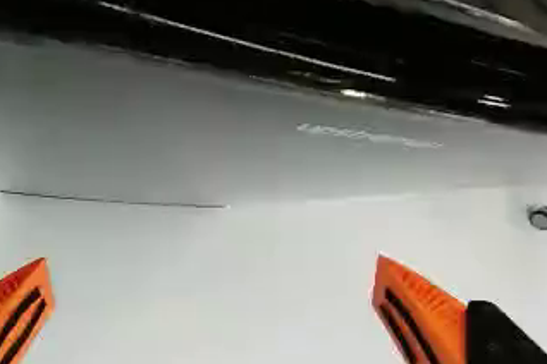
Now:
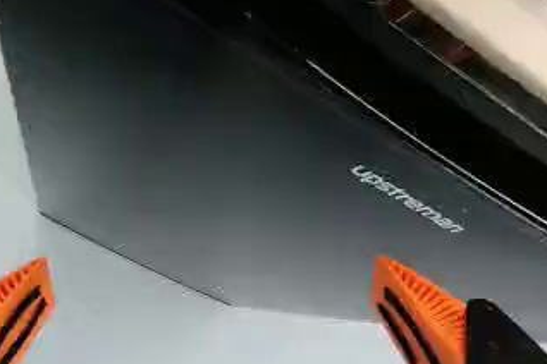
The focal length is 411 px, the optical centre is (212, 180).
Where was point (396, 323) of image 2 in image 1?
on the gripper
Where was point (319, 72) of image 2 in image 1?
moved
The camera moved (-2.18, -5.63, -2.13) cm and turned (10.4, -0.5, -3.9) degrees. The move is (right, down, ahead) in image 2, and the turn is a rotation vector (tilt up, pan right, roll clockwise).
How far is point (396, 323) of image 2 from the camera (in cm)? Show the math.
Same point in image 1: it moves with the camera, so can't triangulate
Depth ≈ 15.8 cm
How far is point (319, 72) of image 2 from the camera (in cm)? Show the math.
Same point in image 1: it moved, so can't triangulate
Depth ≈ 16.5 cm
